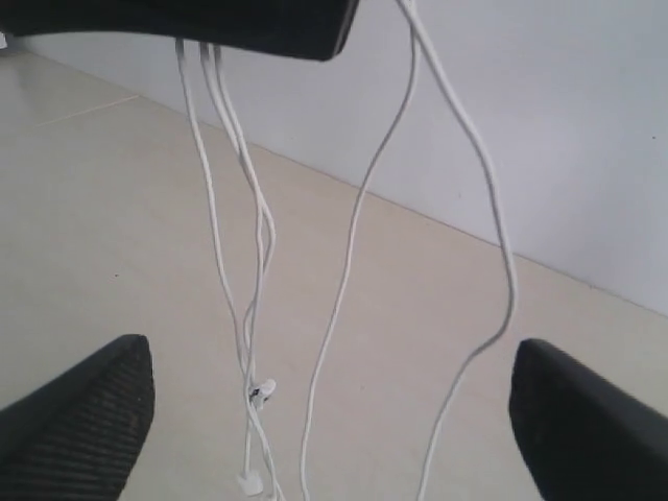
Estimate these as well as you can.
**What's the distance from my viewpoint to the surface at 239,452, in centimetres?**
36.5 cm

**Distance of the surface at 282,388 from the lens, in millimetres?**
409 mm

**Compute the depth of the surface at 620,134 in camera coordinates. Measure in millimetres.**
445 mm

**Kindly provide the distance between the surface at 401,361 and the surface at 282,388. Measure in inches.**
4.0 in

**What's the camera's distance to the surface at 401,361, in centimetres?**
43.5 cm

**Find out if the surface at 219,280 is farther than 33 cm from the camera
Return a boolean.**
true

